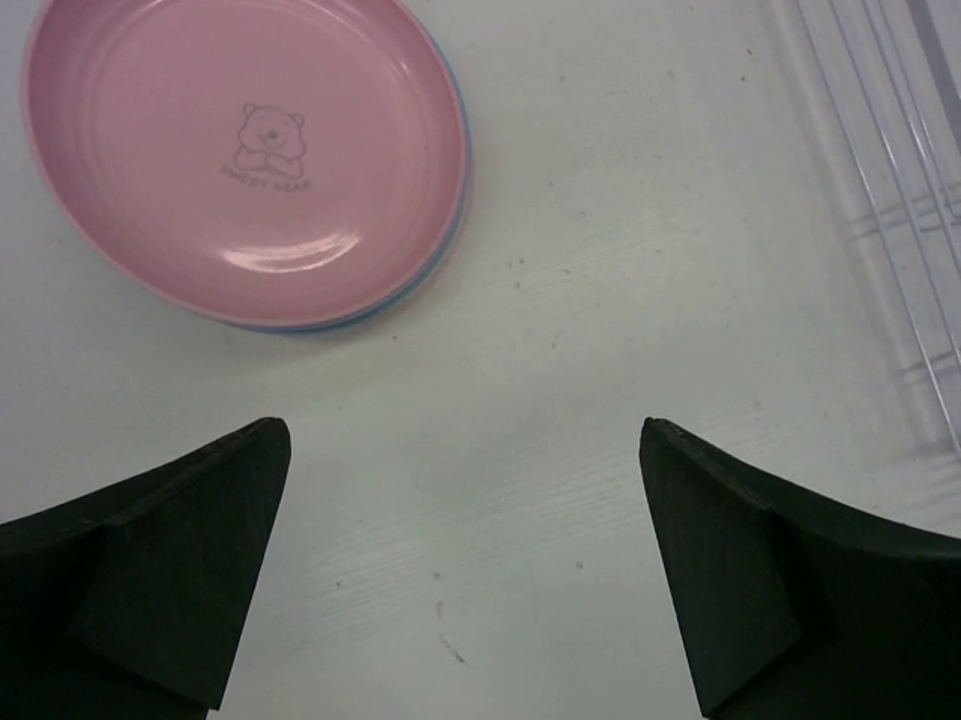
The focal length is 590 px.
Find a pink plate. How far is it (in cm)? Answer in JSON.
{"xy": [262, 156], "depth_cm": 31.8}
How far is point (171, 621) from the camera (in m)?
0.096
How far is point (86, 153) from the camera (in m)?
0.285
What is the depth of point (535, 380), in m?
0.374
